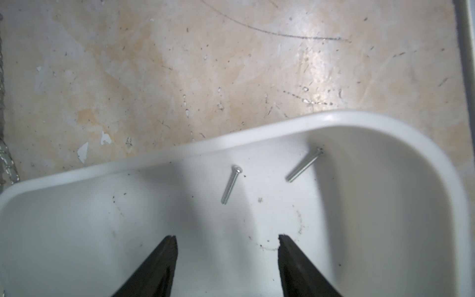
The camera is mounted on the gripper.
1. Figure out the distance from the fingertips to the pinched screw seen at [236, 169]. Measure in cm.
5.4 cm
